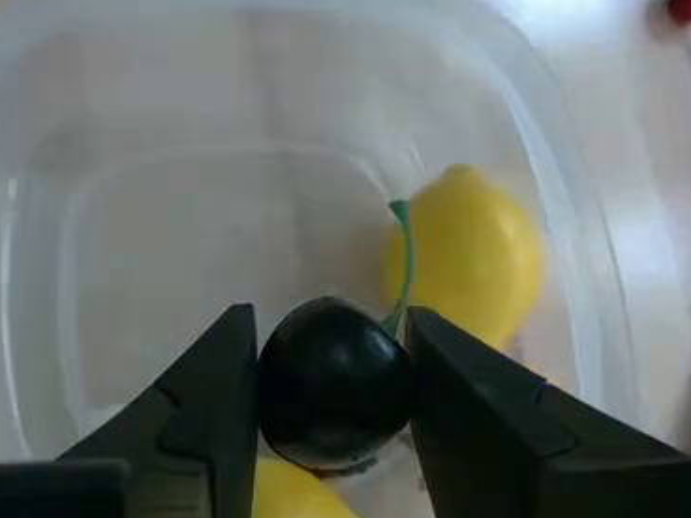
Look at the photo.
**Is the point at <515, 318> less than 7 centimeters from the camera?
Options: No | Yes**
No

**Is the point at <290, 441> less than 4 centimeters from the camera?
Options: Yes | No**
No

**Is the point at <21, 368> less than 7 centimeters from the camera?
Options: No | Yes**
No

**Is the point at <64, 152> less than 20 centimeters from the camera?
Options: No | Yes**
Yes

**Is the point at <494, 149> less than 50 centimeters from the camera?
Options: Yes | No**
Yes

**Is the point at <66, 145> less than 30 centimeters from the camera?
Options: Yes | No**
Yes

